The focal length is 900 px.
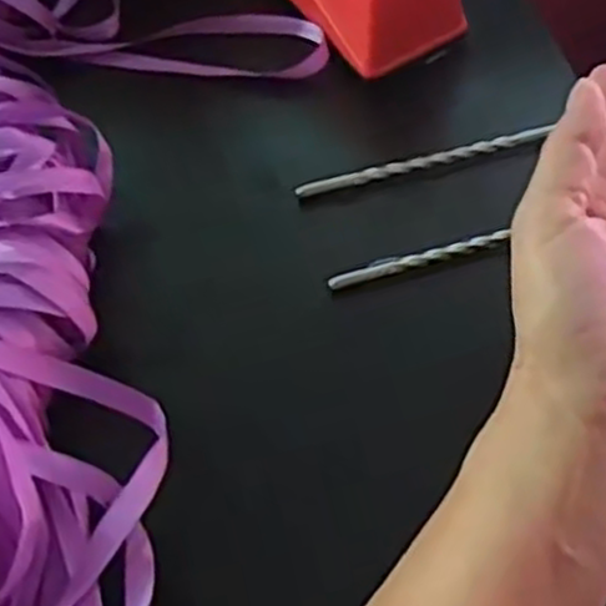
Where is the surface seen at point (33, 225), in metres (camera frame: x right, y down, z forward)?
(-0.102, -0.030, 0.356)

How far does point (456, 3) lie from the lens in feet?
1.342

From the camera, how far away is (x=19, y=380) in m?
0.324

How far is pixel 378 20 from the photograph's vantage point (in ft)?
1.297

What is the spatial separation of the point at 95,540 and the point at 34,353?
73 mm

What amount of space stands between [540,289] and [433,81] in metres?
0.207

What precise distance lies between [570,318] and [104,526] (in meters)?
0.163

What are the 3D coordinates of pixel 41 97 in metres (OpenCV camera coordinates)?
(-0.114, -0.091, 0.411)

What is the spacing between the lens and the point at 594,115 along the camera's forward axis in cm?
29.3

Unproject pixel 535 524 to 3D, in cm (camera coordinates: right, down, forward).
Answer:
(6.7, 6.4, 25.3)

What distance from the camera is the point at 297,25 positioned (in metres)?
0.447

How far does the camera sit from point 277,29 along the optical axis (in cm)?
44.9

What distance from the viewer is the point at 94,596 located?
29.0 centimetres

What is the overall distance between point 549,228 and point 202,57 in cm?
23.5

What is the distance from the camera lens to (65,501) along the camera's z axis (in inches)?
11.87

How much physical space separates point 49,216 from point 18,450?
0.101 meters

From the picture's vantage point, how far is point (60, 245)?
36.2 cm

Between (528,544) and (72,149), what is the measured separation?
0.874 feet
